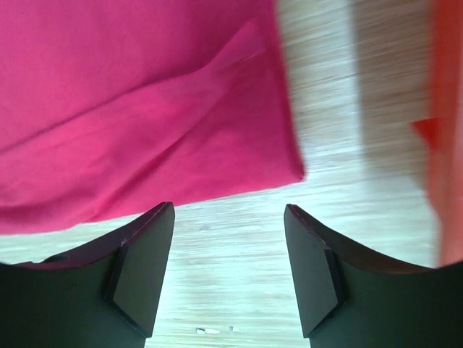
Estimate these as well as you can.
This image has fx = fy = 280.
In the left-right direction, the pink cloth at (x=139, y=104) is displaced from the claw by 2 inches left.
The along-axis distance from the fingertips to the pink cloth works out to 3 inches.
